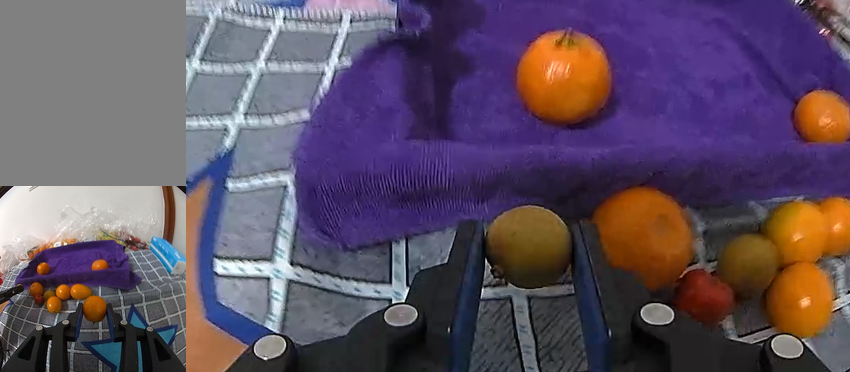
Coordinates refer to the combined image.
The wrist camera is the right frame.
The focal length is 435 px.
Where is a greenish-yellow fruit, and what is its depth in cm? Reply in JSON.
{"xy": [528, 245], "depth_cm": 10.9}
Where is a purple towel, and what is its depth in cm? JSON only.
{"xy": [675, 29], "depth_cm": 30.2}
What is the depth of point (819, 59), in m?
0.29
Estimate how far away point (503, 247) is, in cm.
11.0
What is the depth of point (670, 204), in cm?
15.5
